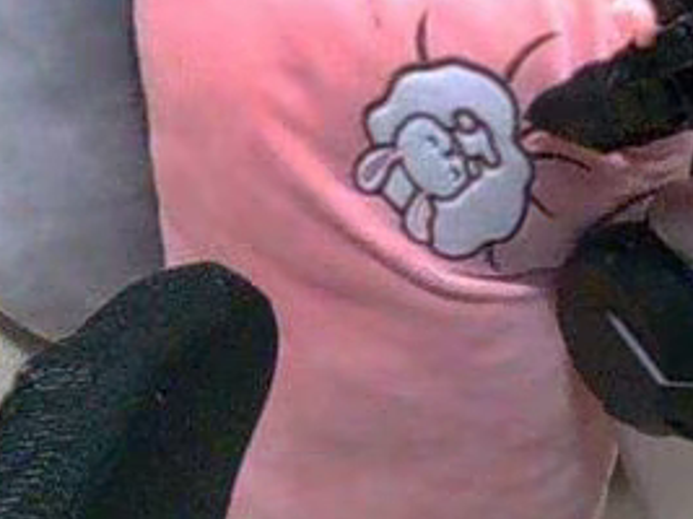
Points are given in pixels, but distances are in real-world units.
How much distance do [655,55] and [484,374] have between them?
0.606 feet

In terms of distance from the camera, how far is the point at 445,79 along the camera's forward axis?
0.403 m

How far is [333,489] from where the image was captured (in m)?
0.535

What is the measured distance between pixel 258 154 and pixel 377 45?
0.071 meters

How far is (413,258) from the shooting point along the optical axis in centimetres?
43.6

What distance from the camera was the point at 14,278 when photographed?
2.096 ft

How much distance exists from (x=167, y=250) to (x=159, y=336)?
1.428 ft

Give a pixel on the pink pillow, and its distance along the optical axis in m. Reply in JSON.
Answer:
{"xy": [401, 299], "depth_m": 0.448}

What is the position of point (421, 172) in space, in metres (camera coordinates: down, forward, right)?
(-0.034, 0.421, 0.031)

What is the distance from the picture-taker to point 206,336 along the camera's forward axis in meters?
0.087

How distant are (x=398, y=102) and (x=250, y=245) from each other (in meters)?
0.099

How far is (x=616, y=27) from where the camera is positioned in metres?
0.392

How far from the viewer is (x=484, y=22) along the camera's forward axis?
0.393 m

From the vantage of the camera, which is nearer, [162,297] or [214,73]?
[162,297]

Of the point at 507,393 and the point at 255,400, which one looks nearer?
the point at 255,400

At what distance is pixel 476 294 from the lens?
439 millimetres

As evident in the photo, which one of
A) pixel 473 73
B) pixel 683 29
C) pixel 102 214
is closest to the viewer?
pixel 683 29

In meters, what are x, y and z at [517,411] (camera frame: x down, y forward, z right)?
(0.069, 0.473, 0.078)
